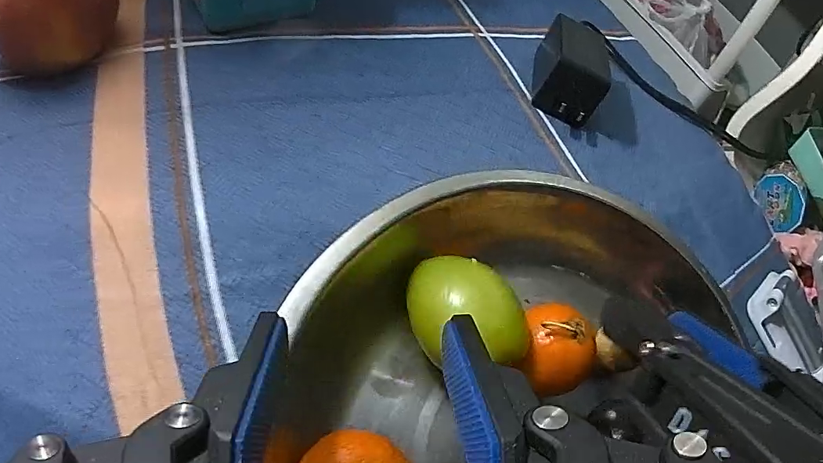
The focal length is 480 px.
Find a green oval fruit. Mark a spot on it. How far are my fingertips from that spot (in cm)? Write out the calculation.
Where the fingertips would meet: pixel (358, 323), depth ≈ 13.1 cm
Green oval fruit: pixel (449, 284), depth ≈ 16.2 cm
Forward = object depth − fingertip depth = 16.2 − 13.1 = 3.1 cm
Right of the fingertips ≈ 3.1 cm
Down from the fingertips ≈ -0.5 cm
Distance = √(forward² + right² + down²) = √(3.1² + 3.1² + (-0.5)²) = 4.4 cm
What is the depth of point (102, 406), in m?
0.138
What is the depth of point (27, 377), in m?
0.134
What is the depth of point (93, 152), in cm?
19.2
